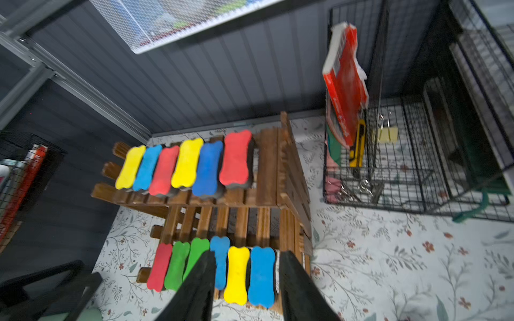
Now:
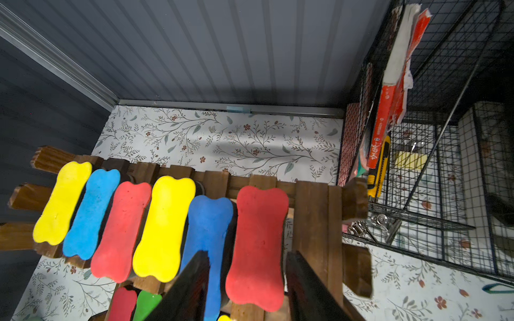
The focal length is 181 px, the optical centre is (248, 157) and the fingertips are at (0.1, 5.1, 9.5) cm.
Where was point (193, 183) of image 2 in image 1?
[202, 140]
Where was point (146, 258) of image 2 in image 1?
[178, 178]
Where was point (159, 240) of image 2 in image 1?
[184, 169]
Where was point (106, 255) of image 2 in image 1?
[156, 183]
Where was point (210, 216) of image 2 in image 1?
[211, 150]
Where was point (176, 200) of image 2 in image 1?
[193, 149]
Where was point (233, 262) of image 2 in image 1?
[223, 166]
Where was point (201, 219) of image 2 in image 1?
[206, 153]
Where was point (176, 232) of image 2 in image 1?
[193, 163]
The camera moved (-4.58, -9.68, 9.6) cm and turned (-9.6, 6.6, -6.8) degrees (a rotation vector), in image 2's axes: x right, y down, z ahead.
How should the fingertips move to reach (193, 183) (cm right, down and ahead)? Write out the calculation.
In image 1: (202, 140)
Lens distortion: small
With the camera's turn undone = (202, 140) rotated by (9.6, -6.6, 6.8) degrees = (181, 100)
Parallax in y = 100 − 183 = -83 px
Pixels from centre = 100 − 157 = -57 px
Depth = (focal length × move down − pixels from centre × move ahead) ÷ parallax = (181 × (-9.68) − (-57) × 9.6) ÷ (-83) = (-1752.08 − (-547.2)) ÷ (-83) = -1204.88 ÷ (-83) = 14.5 cm
Right of the camera ≈ -4.5 cm
Down from the camera ≈ 1.9 cm
Offset = (right, down, depth) − fingertips = (-4.5, 1.9, 14.5) − (0.1, 5.1, 9.5) = (-4.6, -3.2, 5.0) cm
If I closed now, would that point be between the fingertips? no
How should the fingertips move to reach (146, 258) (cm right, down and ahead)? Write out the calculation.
In image 1: (178, 178)
Lens distortion: small
With the camera's turn undone = (178, 178) rotated by (9.6, -6.6, 6.8) degrees = (153, 138)
Parallax in y = 138 − 258 = -120 px
Pixels from centre = 138 − 157 = -19 px
Depth = (focal length × move down − pixels from centre × move ahead) ÷ parallax = (181 × (-9.68) − (-19) × 9.6) ÷ (-120) = (-1752.08 − (-182.4)) ÷ (-120) = -1569.68 ÷ (-120) = 13.1 cm
Right of the camera ≈ -7.4 cm
Down from the camera ≈ 6.9 cm
Offset = (right, down, depth) − fingertips = (-7.4, 6.9, 13.1) − (0.1, 5.1, 9.5) = (-7.5, 1.8, 3.6) cm
If I closed now, would that point be between the fingertips? no
